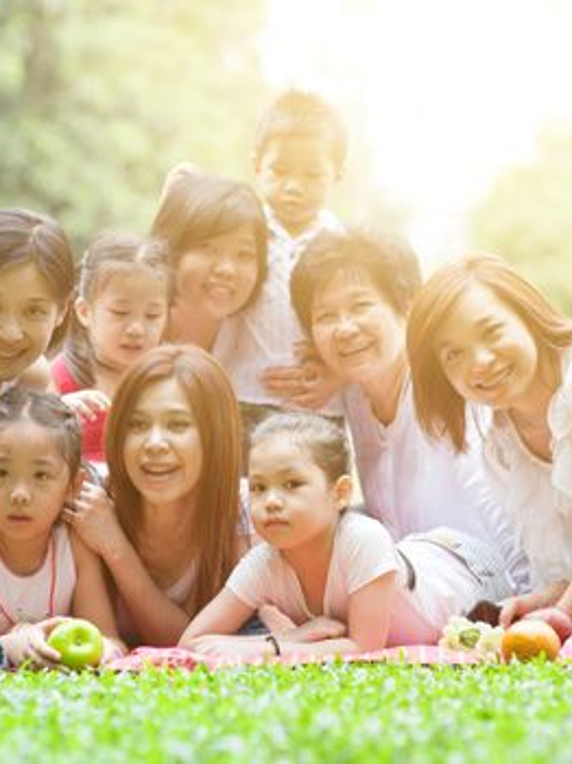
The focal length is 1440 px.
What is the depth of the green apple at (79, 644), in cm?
473.4
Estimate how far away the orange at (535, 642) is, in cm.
469.5
